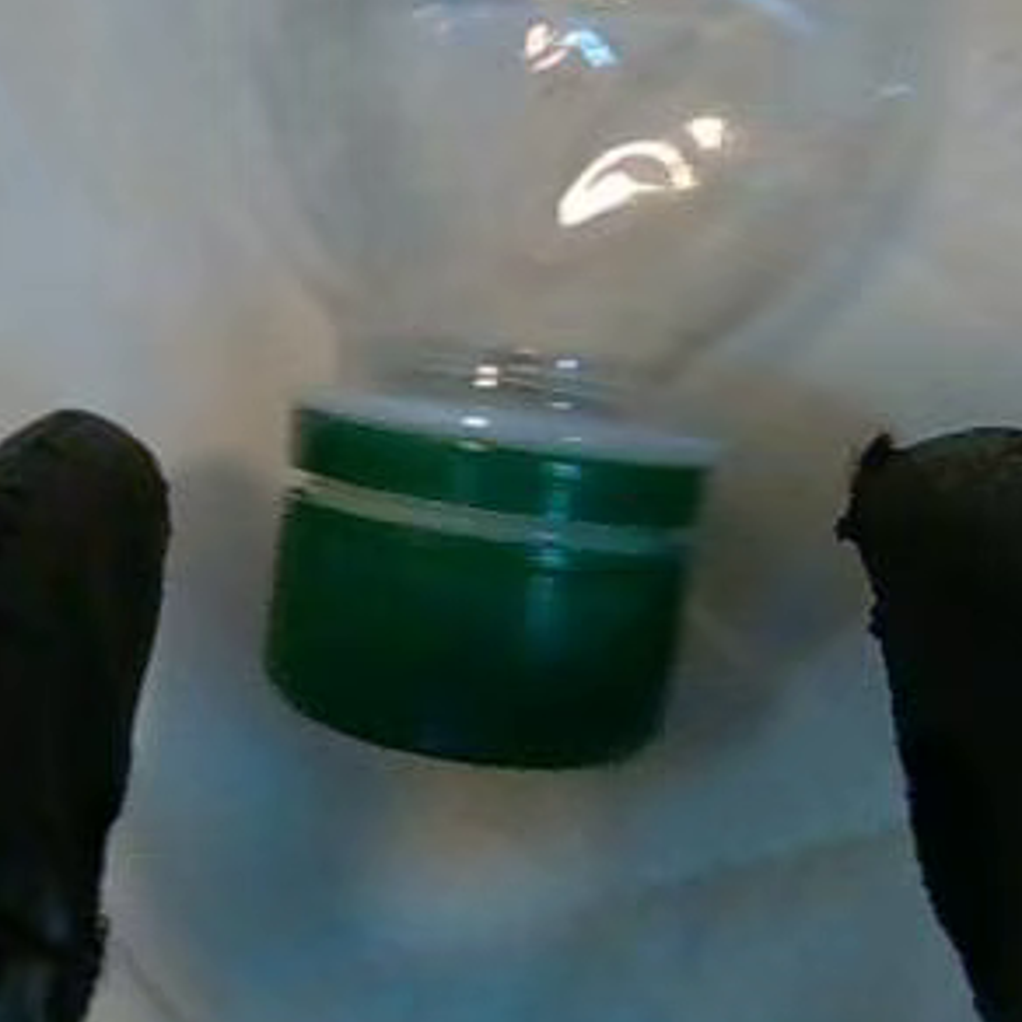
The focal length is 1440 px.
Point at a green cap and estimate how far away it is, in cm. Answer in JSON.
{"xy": [484, 579], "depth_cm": 9.3}
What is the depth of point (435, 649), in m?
0.094
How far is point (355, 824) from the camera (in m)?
0.113
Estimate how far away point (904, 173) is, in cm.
11.2
